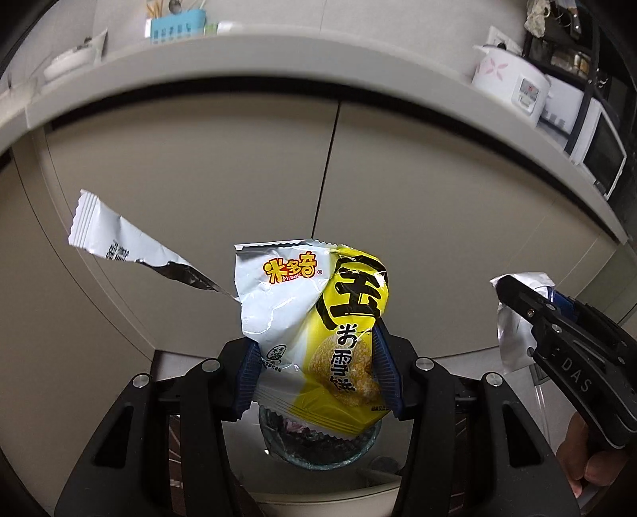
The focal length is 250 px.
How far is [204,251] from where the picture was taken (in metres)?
0.317

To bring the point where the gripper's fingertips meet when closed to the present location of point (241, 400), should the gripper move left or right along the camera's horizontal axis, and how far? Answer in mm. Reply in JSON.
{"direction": "left", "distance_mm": 25}

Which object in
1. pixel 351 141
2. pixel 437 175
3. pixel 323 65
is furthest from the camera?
pixel 437 175

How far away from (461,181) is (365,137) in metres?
0.132

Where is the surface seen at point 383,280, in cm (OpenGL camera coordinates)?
(3.2, -0.9, -11.3)

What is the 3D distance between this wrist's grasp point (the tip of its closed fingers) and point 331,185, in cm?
16.9

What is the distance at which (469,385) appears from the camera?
0.216 feet

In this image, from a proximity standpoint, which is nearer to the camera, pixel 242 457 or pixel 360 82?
pixel 360 82

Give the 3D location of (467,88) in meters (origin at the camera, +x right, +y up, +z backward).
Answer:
(0.137, 0.158, -0.149)

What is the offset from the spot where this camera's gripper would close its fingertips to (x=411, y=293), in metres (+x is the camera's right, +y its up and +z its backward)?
(0.171, -0.022, -0.286)

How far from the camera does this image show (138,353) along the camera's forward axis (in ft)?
1.699

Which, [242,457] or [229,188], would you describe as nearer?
[229,188]

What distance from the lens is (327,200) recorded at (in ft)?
0.876

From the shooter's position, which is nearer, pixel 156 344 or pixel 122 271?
pixel 122 271

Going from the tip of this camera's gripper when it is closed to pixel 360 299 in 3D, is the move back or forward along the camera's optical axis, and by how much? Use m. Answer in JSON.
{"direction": "back", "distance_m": 0.026}

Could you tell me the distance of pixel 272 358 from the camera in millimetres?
97

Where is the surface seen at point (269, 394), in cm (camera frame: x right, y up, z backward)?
(-2.1, -6.0, -9.8)

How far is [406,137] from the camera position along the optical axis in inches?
8.25

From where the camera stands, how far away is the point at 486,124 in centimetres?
17.3

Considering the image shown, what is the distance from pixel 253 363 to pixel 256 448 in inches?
29.64

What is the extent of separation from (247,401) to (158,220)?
0.283m

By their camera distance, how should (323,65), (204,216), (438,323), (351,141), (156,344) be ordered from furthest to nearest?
(156,344) > (438,323) > (204,216) > (351,141) > (323,65)

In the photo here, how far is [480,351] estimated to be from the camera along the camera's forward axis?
34.53 inches

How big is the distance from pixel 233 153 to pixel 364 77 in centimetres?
14.3

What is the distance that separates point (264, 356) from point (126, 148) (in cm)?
26.5

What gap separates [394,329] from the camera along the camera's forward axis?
525mm

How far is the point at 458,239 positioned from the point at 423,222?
0.077m
